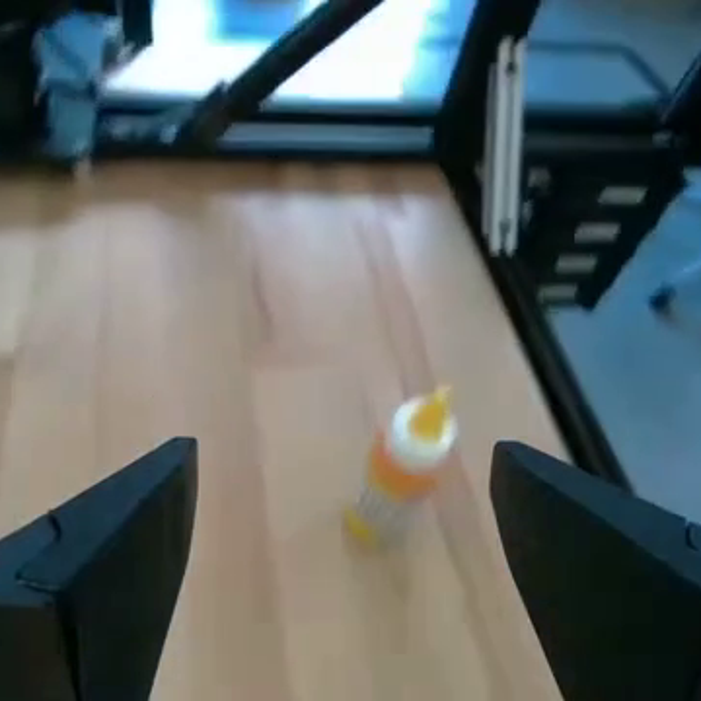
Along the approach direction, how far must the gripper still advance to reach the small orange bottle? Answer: 0.140 metres
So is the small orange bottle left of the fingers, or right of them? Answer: right
